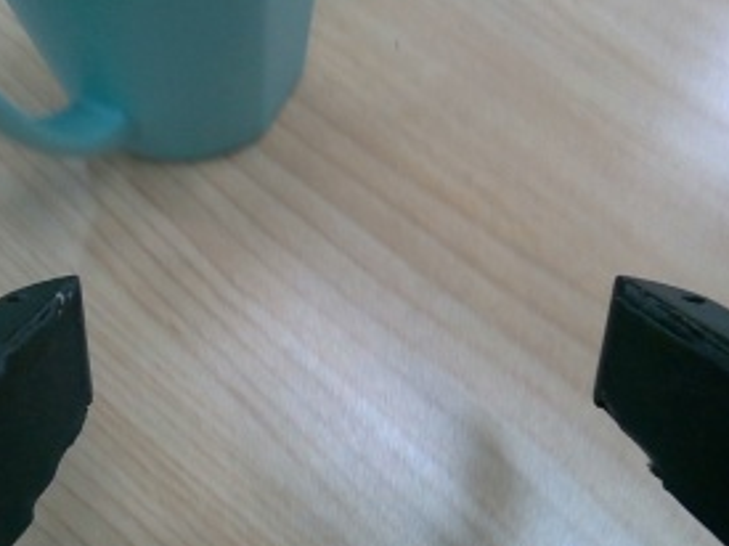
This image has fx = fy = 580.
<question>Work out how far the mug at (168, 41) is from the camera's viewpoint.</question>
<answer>Around 120 millimeters.</answer>
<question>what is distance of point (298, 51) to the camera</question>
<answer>I'd estimate 163 millimeters.</answer>
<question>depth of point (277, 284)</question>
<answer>That's 144 millimeters.</answer>
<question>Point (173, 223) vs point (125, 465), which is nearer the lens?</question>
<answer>Point (125, 465) sits closer.</answer>
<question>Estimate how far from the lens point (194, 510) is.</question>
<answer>It's about 118 millimeters away.</answer>
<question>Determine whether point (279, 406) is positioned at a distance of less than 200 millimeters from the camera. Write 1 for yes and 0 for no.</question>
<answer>1</answer>
